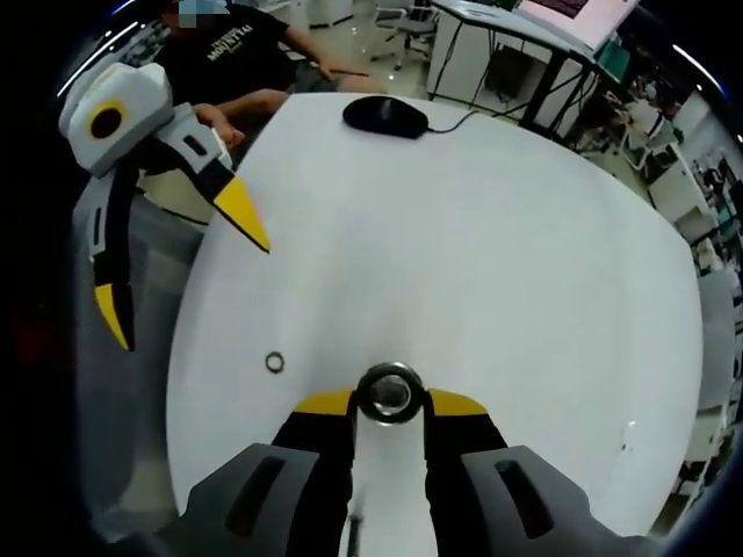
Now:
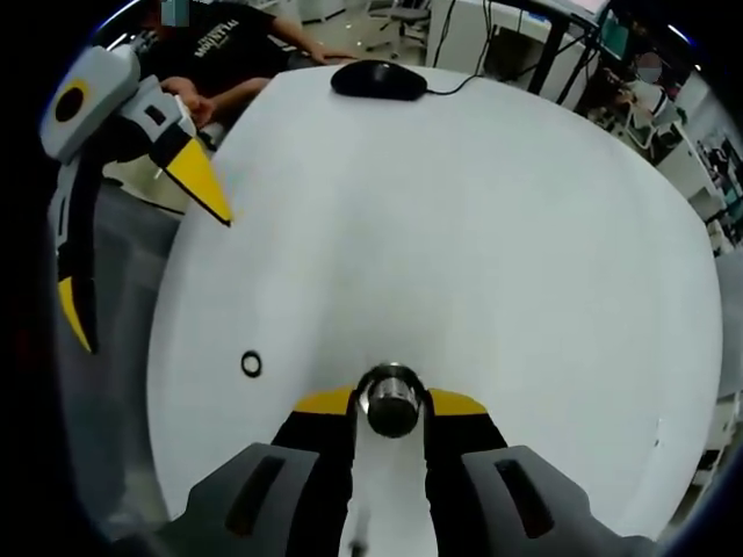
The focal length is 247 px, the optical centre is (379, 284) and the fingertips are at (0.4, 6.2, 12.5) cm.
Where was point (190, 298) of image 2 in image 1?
[215, 304]
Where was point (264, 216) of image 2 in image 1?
[282, 238]
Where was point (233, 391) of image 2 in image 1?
[255, 385]
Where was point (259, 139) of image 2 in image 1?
[275, 164]
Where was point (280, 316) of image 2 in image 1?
[297, 323]
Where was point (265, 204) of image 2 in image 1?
[283, 228]
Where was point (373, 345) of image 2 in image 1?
[376, 348]
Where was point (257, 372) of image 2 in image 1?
[280, 369]
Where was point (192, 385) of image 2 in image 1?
[215, 380]
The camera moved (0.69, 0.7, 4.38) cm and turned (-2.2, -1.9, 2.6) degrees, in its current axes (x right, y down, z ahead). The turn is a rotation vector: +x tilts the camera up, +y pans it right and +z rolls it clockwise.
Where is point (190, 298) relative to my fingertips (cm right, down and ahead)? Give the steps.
Match in image 1: (215, 304)
Lens distortion: too large to triangulate
Estimated depth ≈ 16.4 cm
Right of the camera ≈ -16.0 cm
Down from the camera ≈ 1.2 cm
Offset = (right, down, depth) - fingertips = (-16.0, 1.2, 16.4) - (0.4, 6.2, 12.5) = (-16.4, -5.0, 3.9) cm
Would closing now pinch that exact spot? no
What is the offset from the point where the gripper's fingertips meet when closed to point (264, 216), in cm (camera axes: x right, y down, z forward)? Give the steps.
Match in image 1: (282, 238)
Lens distortion: too large to triangulate
Estimated depth ≈ 18.0 cm
Right of the camera ≈ -9.4 cm
Down from the camera ≈ -5.5 cm
Offset = (right, down, depth) - fingertips = (-9.4, -5.5, 18.0) - (0.4, 6.2, 12.5) = (-9.8, -11.7, 5.5) cm
Would closing now pinch that exact spot? no
